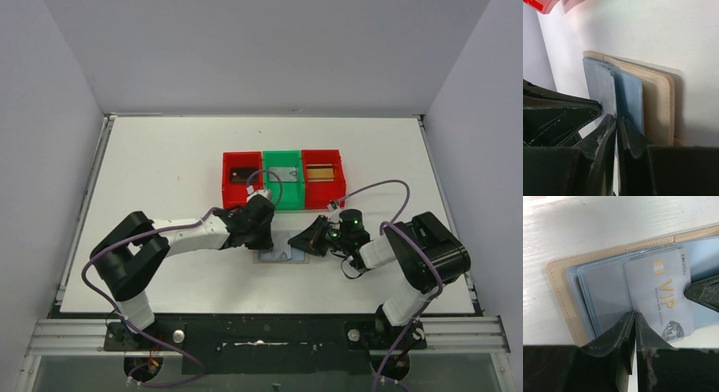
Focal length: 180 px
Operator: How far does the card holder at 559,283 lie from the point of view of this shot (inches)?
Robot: Estimated at 5 inches.
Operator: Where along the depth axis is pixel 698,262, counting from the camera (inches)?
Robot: The camera is 6 inches from pixel 698,262.
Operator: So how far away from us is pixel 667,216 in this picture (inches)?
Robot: It's about 5 inches away.
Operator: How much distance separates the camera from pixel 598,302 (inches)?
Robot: Roughly 5 inches.
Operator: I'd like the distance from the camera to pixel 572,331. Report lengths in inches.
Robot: Roughly 6 inches.
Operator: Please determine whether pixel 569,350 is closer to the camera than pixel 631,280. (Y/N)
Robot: Y
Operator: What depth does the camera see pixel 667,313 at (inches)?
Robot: Estimated at 6 inches.
